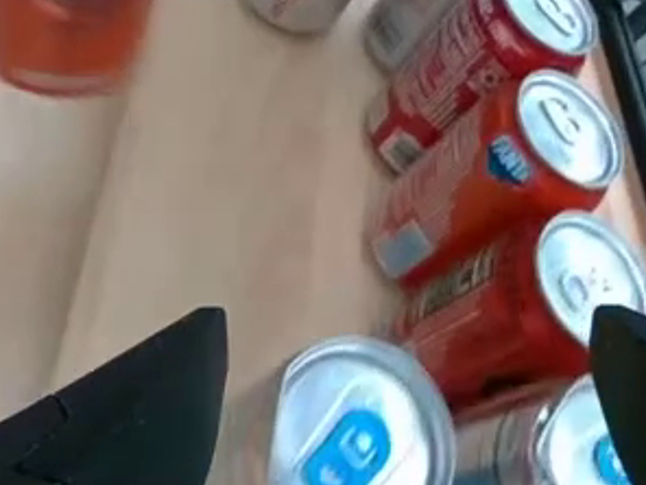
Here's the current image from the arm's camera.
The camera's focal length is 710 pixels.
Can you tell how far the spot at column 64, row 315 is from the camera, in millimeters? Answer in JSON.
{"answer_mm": 331}
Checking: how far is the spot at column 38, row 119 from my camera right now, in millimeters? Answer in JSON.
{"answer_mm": 364}
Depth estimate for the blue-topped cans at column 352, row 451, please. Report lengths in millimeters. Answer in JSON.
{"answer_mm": 171}
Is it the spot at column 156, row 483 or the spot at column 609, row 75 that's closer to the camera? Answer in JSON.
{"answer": "spot at column 156, row 483"}
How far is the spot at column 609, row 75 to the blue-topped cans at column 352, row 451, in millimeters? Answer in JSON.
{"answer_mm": 534}
